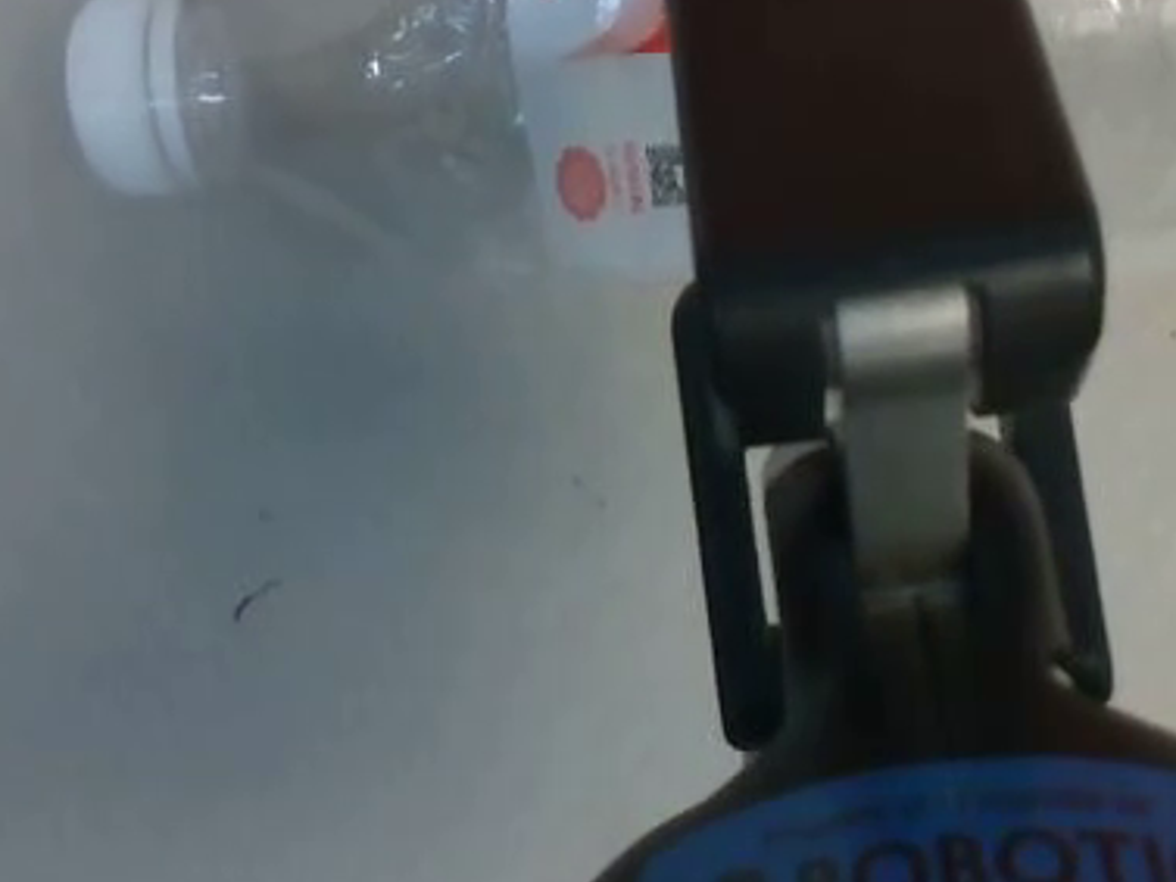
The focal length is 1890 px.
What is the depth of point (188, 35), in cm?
29.1
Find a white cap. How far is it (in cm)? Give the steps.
Position in the image: (123, 79)
Endpoints: (70, 99), (176, 90)
Size in pixels = sqrt((176 - 70)^2 + (99 - 90)^2) = 106 px
Actual size: about 1.7 cm
Distance = focal length * actual size / size in pixels = 1890 * 1.7 / 106 = 30.3 cm
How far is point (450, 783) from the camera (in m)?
0.455
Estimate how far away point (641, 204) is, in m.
0.283
